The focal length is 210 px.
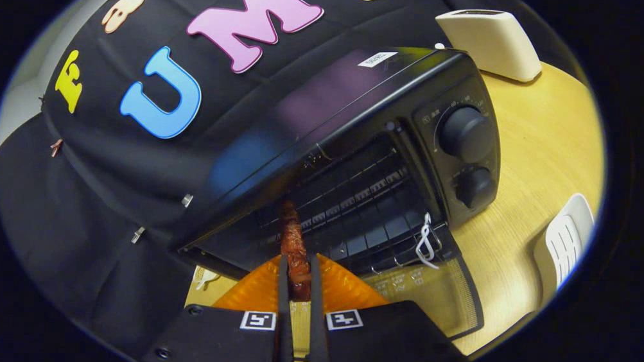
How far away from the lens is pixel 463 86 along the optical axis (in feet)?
0.291

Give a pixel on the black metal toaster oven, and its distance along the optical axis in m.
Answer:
(343, 124), 0.108 m

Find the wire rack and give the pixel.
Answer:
[358,205]

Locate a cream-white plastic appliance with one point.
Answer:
(490, 40)

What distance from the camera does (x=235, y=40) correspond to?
446mm

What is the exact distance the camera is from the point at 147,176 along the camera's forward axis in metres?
0.605

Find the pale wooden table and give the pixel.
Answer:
(540, 137)

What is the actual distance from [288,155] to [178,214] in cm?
81.0

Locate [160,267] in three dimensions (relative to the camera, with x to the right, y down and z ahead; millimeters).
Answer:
(-664, 441, 624)

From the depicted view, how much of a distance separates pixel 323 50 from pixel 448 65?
1.851 ft

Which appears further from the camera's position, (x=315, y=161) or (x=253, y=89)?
(x=253, y=89)

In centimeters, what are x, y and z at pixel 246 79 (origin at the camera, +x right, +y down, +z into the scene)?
(-21.8, -34.6, 52.9)

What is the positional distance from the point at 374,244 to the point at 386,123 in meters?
0.169

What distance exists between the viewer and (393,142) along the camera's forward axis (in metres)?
0.119

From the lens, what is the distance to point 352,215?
0.275 meters

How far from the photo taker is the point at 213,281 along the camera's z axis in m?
0.427

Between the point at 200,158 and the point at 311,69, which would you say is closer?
the point at 311,69

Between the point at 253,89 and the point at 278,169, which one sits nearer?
the point at 278,169

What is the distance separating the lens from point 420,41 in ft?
1.647

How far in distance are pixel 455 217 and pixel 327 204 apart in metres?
0.171

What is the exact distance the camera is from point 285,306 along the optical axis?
0.075 meters

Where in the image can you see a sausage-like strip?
(293, 246)
